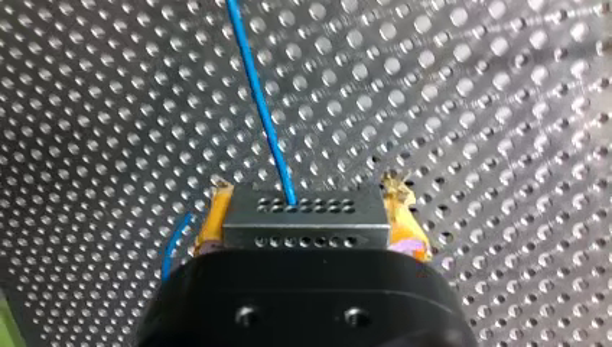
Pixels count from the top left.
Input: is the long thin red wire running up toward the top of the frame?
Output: It's blue, not red.
Input: So how far is the spot at pixel (335, 216) from the point at pixel (303, 217) in inches? Answer in JSON.
Output: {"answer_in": 0.3}
Input: Figure out the depth difference between the spot at pixel (31, 62) and the closer spot at pixel (365, 149)
[inches] Answer in JSON.
Output: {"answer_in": 1.9}
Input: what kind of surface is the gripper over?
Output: A shiny metal surface covered in holes.
Input: Report the depth value at the point at pixel (303, 217). [inches] Answer in JSON.
Output: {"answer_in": 4.4}
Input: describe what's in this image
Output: A wrist or gripper camera view looking past a black housing with a grey perforated bracket and orange pads on either side, with a long thin blue strand extending over a shiny metal surface full of holes.
